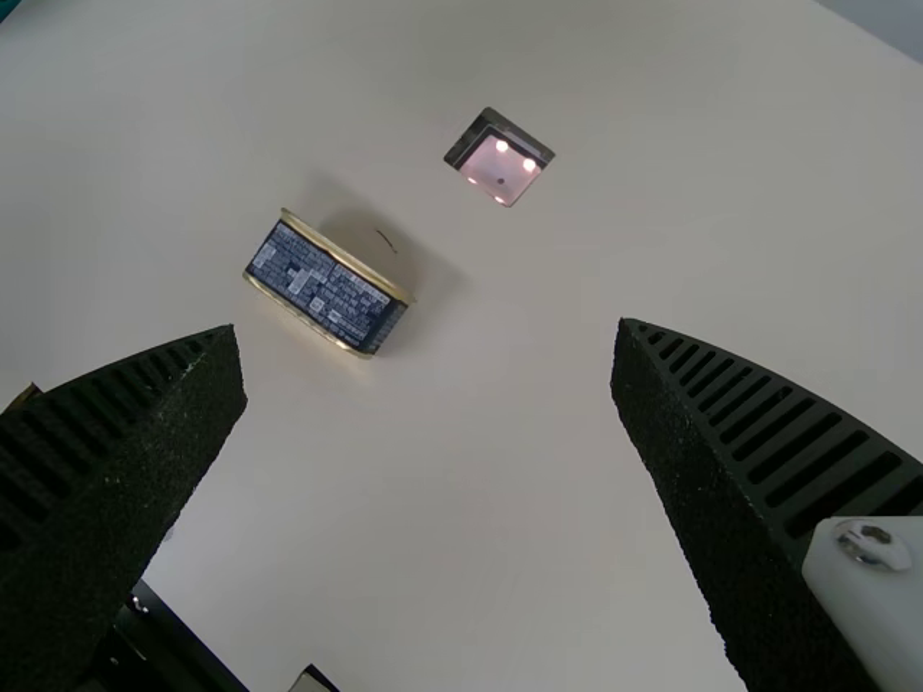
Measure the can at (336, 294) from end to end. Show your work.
True size ≈ 9.5 cm
Endpoints: (262, 243), (390, 331)
Apparent size = √((390 − 262)² + (331 − 243)²) = 155 px
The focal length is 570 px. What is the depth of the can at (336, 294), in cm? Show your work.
Depth = focal length × true size ÷ apparent size = 570 × 9.5 ÷ 155 = 34.9 cm
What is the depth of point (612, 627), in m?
0.346
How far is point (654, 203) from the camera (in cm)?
38.0
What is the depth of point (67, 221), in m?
0.422
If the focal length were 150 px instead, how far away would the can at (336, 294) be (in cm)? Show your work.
Depth = focal length × true size ÷ apparent size = 150 × 9.5 ÷ 155 = 9.2 cm
